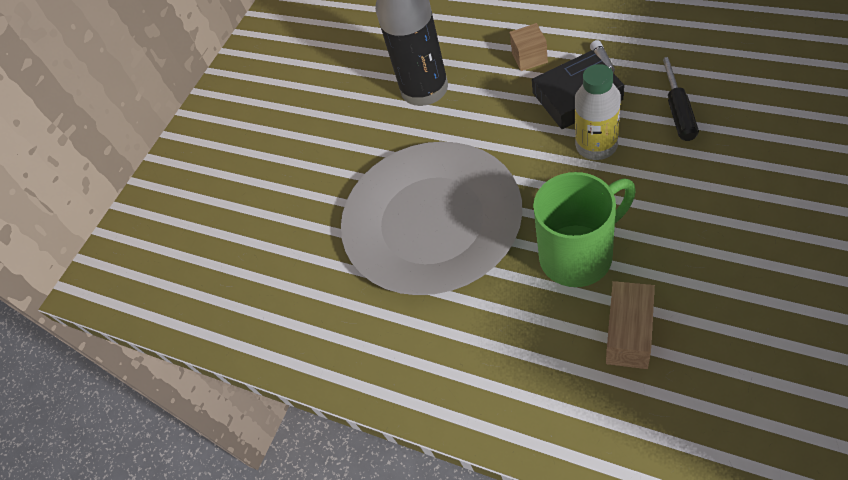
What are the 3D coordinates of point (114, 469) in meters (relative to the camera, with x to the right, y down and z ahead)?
(-0.644, 0.477, 1.476)

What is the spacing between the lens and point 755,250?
71.0 cm

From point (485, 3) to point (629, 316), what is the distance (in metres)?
0.525

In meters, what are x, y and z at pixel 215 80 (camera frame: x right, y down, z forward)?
(-0.295, -0.225, 1.003)

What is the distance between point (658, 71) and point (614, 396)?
0.415 meters

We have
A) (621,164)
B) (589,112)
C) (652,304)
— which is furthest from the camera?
(621,164)

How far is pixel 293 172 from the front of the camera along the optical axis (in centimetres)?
88.2

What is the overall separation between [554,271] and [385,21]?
337 mm

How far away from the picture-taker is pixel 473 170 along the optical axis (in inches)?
32.17

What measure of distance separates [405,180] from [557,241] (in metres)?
0.237

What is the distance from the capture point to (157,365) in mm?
1065

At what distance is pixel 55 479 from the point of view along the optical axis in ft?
4.885

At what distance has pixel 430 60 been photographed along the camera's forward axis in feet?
2.776

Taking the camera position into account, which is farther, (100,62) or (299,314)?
(100,62)

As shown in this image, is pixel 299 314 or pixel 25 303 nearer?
pixel 299 314

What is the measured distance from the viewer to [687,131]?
779 millimetres

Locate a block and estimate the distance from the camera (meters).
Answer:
(630,325), 0.649 meters

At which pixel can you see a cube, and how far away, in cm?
(529,47), 87.1 cm

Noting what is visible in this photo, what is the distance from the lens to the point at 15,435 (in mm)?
1564
